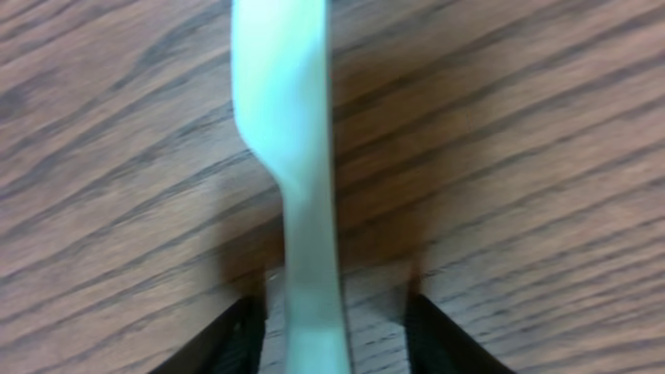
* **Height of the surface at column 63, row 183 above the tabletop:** 0 inches.
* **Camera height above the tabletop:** 3 inches.
